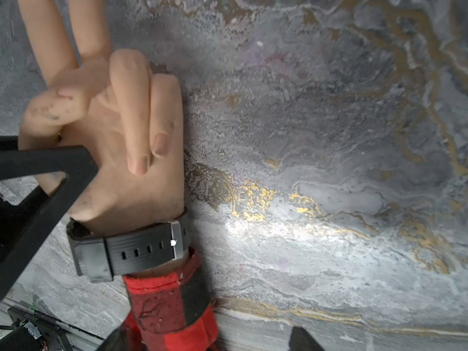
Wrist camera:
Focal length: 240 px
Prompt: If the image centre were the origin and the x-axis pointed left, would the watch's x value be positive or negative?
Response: Positive.

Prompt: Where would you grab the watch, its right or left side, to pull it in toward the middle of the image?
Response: Right.

